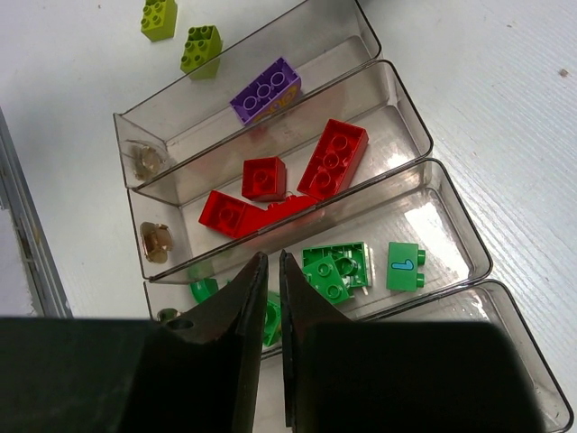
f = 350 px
Input: To drag a cursor across this photo from the purple plastic brick at <273, 90> to the small yellow-green studded plastic brick at <159, 13>, which way would you move the mouse, right or left?
Output: Left
Input: If a scanner read the photo column by column starting from the right, which would it reach first: the small yellow-green studded plastic brick at <159, 13> or the purple plastic brick at <273, 90>?
Output: The purple plastic brick
Input: Could a small leftward step, from the camera's view, help line the gripper up with the yellow-green lego at <203, 45>?
Output: Yes
